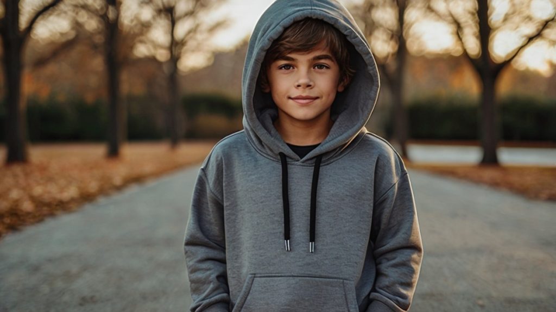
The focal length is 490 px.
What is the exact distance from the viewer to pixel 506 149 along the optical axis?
23.1 meters

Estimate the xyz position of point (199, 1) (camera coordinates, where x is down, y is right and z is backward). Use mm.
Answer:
(-6920, -3527, -21922)

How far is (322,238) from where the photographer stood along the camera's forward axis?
5.56ft

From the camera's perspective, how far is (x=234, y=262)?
5.78 feet

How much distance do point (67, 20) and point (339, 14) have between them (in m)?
15.0

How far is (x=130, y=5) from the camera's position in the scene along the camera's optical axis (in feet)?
56.7

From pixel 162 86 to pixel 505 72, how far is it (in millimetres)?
18895

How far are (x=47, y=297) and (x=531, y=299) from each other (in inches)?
131

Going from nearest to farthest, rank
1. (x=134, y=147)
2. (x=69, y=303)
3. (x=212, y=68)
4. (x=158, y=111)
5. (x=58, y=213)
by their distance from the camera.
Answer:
(x=69, y=303)
(x=58, y=213)
(x=134, y=147)
(x=158, y=111)
(x=212, y=68)

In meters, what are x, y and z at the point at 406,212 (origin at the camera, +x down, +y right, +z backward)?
(0.20, 0.46, -1.75)

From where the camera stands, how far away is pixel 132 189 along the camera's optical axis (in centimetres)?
909

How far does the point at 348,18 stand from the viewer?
1.84 meters

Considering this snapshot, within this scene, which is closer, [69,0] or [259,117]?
[259,117]

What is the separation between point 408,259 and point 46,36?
16921 millimetres

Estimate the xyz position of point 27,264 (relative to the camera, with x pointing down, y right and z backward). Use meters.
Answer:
(0.93, -2.13, -4.15)

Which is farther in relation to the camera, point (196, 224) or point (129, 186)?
point (129, 186)

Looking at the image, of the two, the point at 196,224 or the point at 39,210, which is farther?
the point at 39,210

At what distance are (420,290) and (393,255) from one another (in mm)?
2006

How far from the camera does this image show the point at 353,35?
5.84ft

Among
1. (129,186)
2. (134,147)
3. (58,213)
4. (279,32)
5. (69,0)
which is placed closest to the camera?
(279,32)

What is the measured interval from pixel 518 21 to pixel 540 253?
421 inches

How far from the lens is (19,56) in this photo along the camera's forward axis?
13039 millimetres

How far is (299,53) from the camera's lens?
174 centimetres
